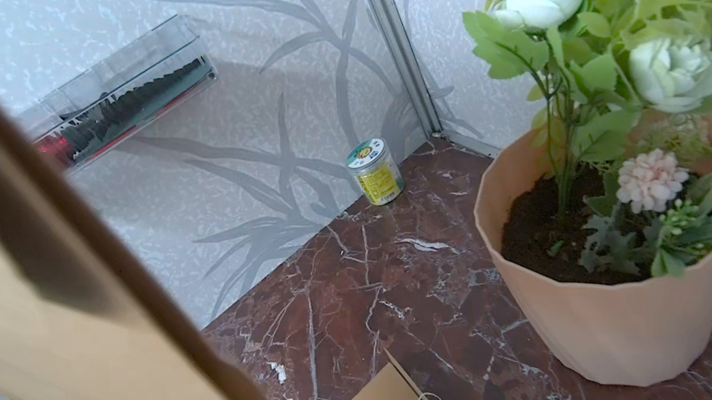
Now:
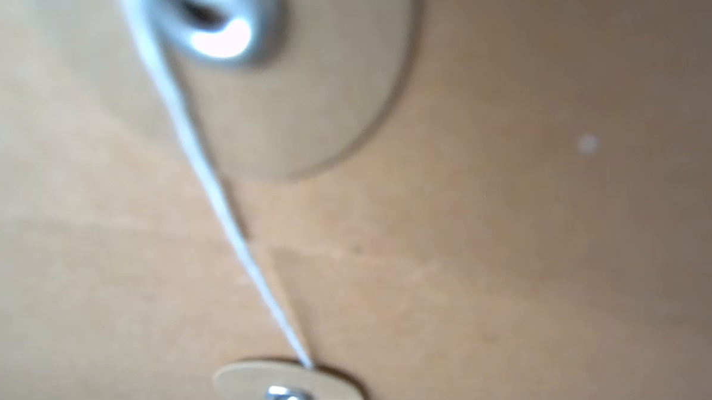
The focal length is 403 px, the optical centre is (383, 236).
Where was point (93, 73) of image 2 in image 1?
out of view
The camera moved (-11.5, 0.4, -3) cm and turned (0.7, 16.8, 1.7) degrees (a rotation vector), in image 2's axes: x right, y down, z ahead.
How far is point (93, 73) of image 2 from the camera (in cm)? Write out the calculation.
Same point in image 1: out of view, so can't triangulate
Depth by eye ~ 3.8 cm
